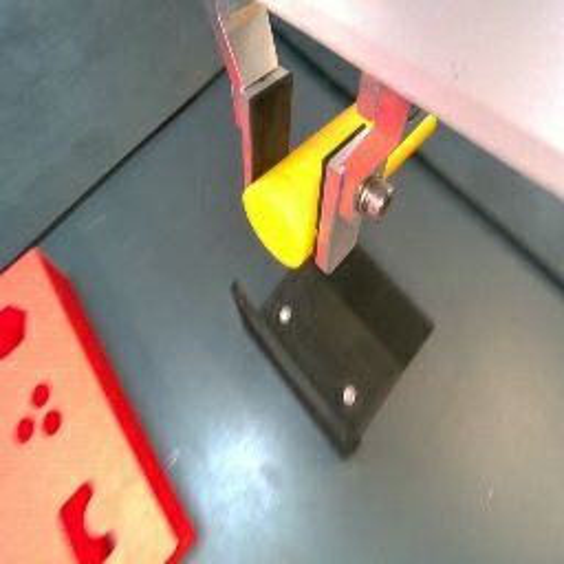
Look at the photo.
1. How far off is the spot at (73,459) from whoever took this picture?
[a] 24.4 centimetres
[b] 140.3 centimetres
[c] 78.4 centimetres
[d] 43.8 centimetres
a
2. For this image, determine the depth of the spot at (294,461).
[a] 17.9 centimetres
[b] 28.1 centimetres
b
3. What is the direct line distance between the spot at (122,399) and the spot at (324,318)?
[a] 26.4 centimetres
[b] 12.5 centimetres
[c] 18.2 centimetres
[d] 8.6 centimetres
c
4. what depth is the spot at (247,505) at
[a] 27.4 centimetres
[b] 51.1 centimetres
a
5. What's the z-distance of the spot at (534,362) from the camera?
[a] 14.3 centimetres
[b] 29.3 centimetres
b
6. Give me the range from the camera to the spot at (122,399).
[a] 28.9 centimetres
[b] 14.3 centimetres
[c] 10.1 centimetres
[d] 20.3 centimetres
a
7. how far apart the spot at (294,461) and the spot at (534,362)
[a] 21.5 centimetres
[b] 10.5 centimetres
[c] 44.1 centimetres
a
